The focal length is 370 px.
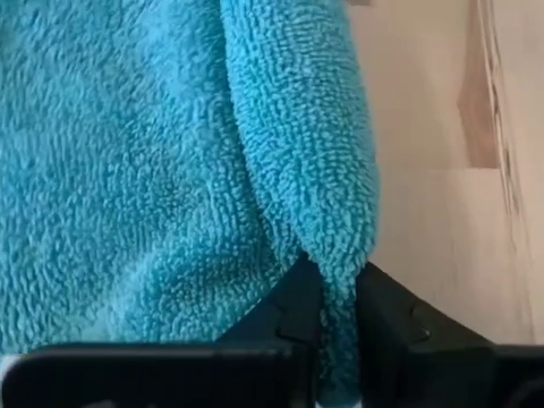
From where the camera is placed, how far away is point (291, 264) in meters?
0.101

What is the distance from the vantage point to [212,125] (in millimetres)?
111

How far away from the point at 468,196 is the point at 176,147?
9.2 centimetres

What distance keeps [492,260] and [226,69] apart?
101mm

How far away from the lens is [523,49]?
0.121 metres

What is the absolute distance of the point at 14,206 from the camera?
0.364 feet

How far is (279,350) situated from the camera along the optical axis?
1.36 inches

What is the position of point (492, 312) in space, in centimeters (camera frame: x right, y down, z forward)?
(6.6, 3.3, 10.4)

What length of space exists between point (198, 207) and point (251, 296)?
0.029 m

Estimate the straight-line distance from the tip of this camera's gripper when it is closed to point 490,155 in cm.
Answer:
6.3

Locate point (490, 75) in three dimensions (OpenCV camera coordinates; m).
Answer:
(0.075, -0.044, 0.119)

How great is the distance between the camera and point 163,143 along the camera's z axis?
0.113 meters

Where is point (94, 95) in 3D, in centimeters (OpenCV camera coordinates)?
(-5.4, -3.3, 11.7)

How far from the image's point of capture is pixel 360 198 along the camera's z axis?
0.098 m

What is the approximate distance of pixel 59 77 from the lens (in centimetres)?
11.8

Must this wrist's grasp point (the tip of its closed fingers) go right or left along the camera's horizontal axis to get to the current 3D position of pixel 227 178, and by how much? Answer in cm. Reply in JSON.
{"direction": "left", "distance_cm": 3.2}

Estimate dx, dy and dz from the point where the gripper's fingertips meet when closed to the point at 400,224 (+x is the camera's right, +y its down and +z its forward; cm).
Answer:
(1.9, -1.4, 0.0)

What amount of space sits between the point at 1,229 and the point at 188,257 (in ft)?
0.177

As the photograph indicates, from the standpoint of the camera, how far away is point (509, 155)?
0.114 metres

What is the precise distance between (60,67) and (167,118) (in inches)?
1.48

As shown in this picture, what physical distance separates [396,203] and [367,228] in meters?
0.019
